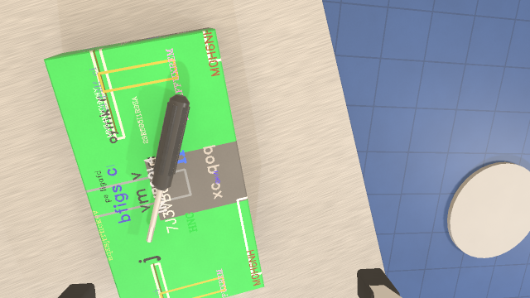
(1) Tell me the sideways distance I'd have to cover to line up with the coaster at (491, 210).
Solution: Right 21 cm.
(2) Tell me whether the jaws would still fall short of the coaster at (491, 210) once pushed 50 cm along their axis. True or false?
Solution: False.
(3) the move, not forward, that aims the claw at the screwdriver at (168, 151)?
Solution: Left 4 cm, up 3 cm.
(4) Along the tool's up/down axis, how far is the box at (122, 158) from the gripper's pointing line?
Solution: Up 3 cm.
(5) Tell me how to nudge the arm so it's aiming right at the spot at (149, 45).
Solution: Left 5 cm, up 9 cm.
